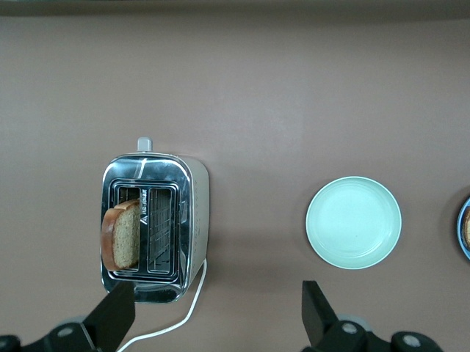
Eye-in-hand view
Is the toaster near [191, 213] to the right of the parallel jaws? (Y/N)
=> N
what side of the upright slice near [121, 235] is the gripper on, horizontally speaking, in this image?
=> right
